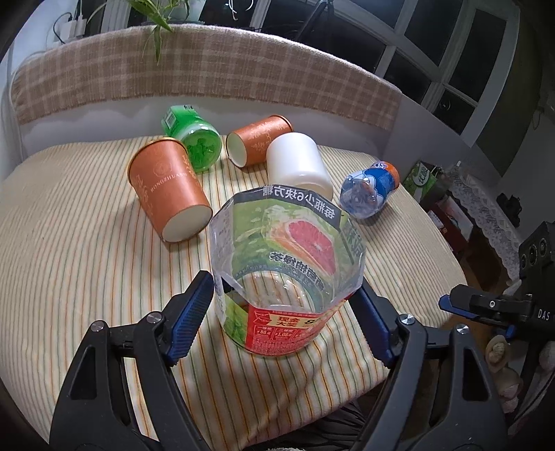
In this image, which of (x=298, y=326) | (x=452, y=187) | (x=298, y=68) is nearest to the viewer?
(x=298, y=326)

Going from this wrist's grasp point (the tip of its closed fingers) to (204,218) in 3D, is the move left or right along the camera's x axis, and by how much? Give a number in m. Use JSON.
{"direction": "left", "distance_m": 0.067}

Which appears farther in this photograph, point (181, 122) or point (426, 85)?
point (426, 85)

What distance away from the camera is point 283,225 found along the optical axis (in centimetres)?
14.4

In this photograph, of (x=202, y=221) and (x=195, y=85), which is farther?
(x=195, y=85)

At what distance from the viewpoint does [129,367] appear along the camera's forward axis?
0.100m

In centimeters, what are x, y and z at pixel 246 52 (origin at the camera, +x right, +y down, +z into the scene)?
(-5.5, -28.5, 28.2)

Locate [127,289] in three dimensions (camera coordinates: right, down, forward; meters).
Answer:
(-0.129, 0.060, 0.141)

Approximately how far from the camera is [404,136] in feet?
1.864

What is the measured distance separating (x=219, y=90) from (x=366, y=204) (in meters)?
0.312

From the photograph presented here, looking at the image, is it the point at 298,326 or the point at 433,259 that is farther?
the point at 433,259

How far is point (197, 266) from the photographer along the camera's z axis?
0.180 metres

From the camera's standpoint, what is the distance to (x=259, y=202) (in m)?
0.130

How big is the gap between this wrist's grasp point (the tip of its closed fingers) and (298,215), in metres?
0.040

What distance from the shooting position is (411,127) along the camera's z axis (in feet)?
1.791

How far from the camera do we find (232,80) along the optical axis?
316 mm

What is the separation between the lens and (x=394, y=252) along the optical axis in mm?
273

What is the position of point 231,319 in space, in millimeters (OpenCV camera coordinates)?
(-25, 54, 104)

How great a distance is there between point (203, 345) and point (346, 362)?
0.407 feet

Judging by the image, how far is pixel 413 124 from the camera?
0.536 m

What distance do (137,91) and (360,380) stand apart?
50.1 cm

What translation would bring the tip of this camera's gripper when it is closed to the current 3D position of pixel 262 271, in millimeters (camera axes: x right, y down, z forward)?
(-14, 10, 49)

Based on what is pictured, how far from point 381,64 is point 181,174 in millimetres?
1590

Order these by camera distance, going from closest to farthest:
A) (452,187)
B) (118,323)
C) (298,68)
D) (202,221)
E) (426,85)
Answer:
1. (118,323)
2. (202,221)
3. (298,68)
4. (452,187)
5. (426,85)

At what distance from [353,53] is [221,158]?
130.8 centimetres

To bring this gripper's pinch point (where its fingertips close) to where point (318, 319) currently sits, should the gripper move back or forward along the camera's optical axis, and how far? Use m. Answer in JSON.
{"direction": "back", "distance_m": 0.045}

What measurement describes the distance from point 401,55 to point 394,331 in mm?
1754
